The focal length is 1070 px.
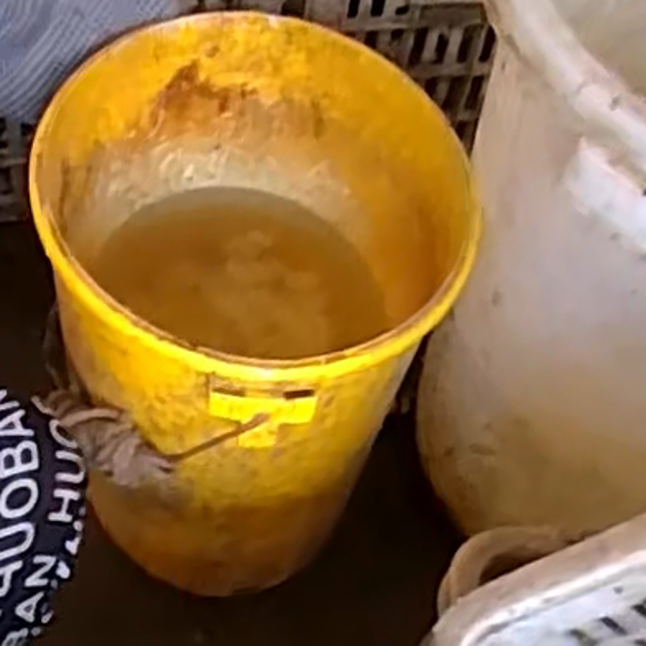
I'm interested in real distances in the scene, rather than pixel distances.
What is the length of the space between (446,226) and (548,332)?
139mm

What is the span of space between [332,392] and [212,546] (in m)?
0.202

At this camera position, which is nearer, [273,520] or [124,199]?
[273,520]

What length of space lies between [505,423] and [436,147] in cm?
20.6

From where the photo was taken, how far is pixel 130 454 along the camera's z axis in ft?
2.224

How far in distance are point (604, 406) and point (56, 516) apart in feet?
1.147

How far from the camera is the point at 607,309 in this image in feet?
2.100

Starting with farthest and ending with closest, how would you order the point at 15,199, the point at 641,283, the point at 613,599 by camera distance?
the point at 15,199
the point at 641,283
the point at 613,599

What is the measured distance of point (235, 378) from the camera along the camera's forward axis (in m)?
0.603

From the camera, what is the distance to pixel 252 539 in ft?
2.551

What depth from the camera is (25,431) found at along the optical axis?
1.678ft

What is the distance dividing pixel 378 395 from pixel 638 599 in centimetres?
24.3

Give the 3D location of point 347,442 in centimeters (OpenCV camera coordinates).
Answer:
(1.6, 8.1, 72.5)

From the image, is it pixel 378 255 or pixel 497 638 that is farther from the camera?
pixel 378 255

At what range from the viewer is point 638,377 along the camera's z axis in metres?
0.648

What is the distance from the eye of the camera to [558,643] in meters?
0.517

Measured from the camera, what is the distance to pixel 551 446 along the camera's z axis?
0.743 metres

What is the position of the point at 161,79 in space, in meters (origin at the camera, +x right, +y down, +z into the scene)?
(-0.126, -0.190, 0.819)

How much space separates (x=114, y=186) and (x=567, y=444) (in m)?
0.401

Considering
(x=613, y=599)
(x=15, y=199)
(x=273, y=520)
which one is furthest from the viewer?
(x=15, y=199)

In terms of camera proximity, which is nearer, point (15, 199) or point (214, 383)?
point (214, 383)

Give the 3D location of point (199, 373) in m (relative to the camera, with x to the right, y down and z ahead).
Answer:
(-0.072, 0.029, 0.614)

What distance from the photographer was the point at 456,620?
495 millimetres
